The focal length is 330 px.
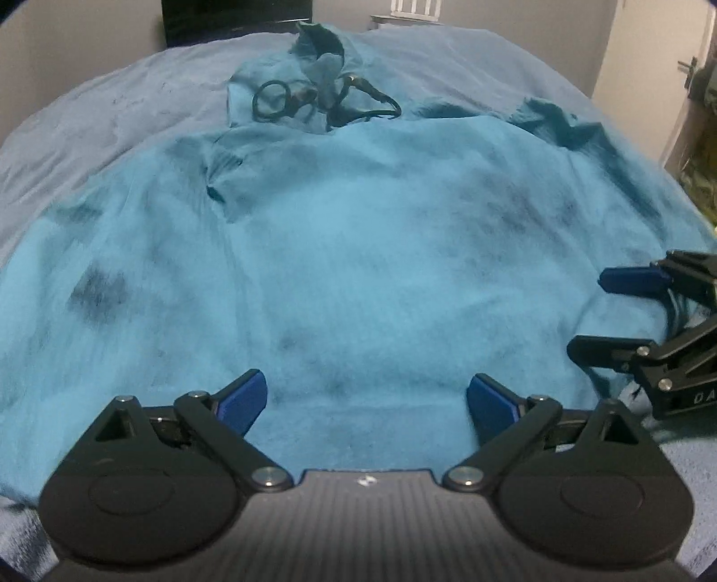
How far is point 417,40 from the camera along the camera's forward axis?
2.248 feet

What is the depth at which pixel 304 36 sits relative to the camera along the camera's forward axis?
449mm

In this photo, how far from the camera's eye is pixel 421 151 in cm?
28.3

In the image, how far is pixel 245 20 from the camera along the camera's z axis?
1.145 m

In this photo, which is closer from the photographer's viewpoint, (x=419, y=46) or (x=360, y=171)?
(x=360, y=171)

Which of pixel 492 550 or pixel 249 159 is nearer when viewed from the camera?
pixel 492 550

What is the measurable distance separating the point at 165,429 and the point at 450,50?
0.908 meters

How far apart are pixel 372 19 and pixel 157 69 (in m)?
1.315

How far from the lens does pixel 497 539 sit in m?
0.044

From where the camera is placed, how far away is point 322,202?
10.06 inches

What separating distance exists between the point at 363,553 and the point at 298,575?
0.012m

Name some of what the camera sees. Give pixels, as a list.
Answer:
- large bright blue hooded garment (358, 250)
- door (689, 81)
- grey-blue blanket (112, 90)

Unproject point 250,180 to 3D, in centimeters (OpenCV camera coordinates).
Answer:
(-9.1, -9.1, 24.4)

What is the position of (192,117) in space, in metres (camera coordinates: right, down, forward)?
(-0.234, -0.241, 0.361)

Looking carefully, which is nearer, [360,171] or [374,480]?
[374,480]

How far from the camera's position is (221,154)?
0.259 meters

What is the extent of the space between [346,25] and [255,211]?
176.8 centimetres

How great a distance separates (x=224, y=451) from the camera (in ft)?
0.221
